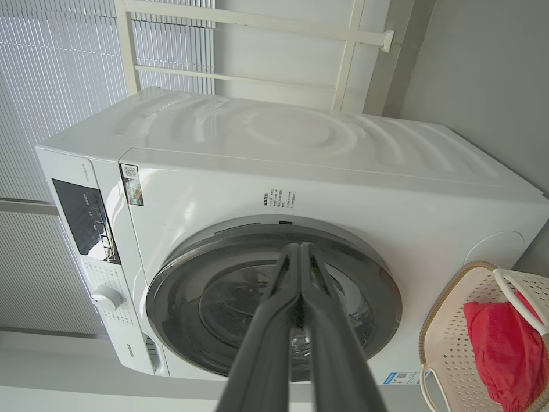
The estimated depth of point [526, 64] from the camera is 23.5 inches.
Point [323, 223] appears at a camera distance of 18.0 inches.
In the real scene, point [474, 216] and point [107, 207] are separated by 23.4 inches, point to point.
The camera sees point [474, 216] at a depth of 17.3 inches.
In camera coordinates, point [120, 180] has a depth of 17.7 inches.
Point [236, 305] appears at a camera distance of 22.5 inches.
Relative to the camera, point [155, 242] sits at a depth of 19.6 inches.
